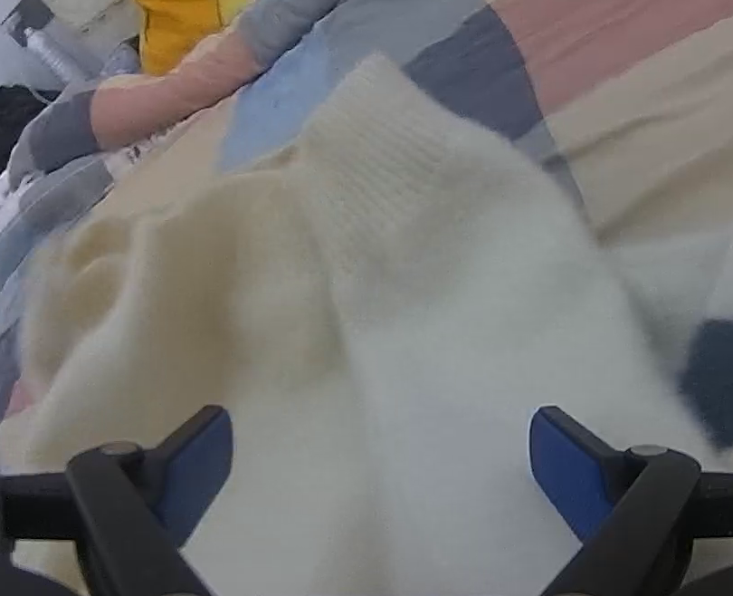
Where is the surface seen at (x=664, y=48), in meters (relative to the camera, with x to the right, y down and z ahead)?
(0.166, -0.137, 0.329)

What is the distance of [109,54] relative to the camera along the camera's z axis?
4.203 feet

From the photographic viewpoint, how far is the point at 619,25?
372 millimetres

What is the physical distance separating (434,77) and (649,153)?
0.764ft

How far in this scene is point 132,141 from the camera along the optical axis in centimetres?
83.6

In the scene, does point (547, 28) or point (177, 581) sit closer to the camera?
point (177, 581)

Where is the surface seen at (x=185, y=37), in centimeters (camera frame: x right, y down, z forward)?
(-28.8, -40.9, 98.4)

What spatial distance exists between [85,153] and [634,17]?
0.74m

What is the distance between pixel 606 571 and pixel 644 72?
330 mm

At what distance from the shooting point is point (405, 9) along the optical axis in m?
0.60

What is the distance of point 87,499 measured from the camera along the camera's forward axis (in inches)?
3.14

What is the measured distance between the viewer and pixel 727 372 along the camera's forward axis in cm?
16.5

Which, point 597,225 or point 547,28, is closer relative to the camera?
point 597,225

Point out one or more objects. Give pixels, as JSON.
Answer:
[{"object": "sweater", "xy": [368, 278]}]

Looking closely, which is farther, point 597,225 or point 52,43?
point 52,43

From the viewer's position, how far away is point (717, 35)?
0.31 metres

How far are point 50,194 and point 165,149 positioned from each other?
212mm

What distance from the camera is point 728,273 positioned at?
0.18 m
